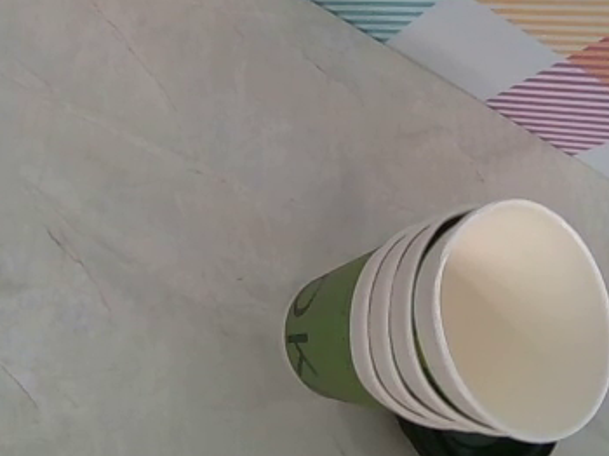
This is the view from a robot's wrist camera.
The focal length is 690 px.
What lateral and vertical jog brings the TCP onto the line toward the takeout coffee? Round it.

right: 0.11 m; down: 0.23 m

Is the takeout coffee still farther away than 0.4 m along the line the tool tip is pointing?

no

